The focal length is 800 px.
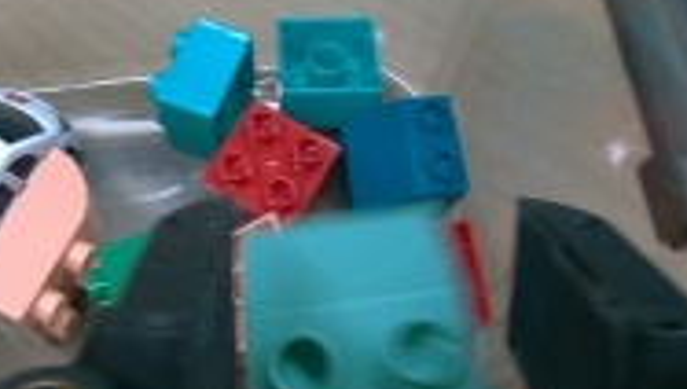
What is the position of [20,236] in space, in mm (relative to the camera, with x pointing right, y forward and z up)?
(-88, 214, -12)

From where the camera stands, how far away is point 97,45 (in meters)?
0.28

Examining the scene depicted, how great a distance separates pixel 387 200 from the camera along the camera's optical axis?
0.24 metres

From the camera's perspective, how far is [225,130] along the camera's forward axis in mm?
251

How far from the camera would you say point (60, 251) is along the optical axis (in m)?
0.21

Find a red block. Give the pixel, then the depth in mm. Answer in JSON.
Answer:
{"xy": [270, 159], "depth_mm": 242}

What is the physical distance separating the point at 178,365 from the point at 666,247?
0.360ft

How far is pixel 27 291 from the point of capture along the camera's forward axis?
0.684 feet

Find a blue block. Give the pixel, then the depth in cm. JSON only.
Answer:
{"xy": [409, 148], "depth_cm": 23.9}

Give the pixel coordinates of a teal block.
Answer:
(361, 317)

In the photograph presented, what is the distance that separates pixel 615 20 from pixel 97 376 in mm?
134

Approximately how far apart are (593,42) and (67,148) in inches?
6.13

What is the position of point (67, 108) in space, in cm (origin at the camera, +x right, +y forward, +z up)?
(-9.3, 26.6, 2.9)

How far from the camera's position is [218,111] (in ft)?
0.78

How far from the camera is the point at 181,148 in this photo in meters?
0.26

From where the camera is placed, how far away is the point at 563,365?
81 millimetres

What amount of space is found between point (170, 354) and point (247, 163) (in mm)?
169
